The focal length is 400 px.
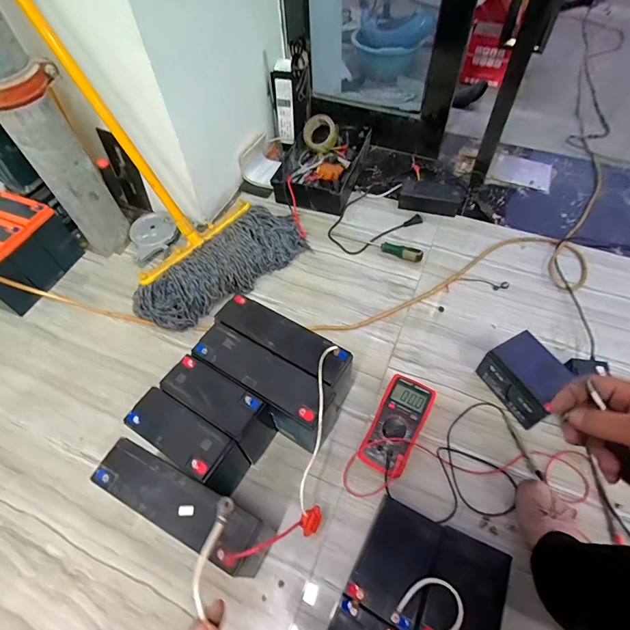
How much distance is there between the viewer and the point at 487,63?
1.70m

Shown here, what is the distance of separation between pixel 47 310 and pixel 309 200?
723mm

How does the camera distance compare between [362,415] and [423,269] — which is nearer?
[362,415]

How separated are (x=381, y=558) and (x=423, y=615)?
0.08 meters

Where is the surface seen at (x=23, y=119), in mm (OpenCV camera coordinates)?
(-585, -393, 795)

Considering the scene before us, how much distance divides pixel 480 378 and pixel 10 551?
0.93 meters

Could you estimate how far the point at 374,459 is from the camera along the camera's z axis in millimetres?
717

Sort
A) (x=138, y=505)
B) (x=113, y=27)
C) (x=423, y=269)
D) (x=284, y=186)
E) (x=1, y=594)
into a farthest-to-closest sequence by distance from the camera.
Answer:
(x=284, y=186), (x=423, y=269), (x=113, y=27), (x=1, y=594), (x=138, y=505)

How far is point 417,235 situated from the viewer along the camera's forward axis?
1.04 m

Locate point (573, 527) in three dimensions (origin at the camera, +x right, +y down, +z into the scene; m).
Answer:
(0.404, 0.332, 0.618)

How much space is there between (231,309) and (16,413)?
52.8 centimetres

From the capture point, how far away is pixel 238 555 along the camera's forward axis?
0.53m

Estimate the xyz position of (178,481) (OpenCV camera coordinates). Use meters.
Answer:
(-0.203, 0.247, 0.588)

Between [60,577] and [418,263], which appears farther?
[418,263]

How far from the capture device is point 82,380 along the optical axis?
0.87m

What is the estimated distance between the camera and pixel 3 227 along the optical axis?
91.3 cm

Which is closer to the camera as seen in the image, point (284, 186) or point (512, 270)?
point (512, 270)

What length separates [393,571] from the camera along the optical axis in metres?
0.57

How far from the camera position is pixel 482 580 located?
1.836 ft

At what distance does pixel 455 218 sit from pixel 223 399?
2.545 ft

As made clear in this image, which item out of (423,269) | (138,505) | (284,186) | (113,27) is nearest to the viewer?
(138,505)

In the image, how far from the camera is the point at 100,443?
0.79m

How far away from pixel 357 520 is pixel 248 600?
21.5 cm
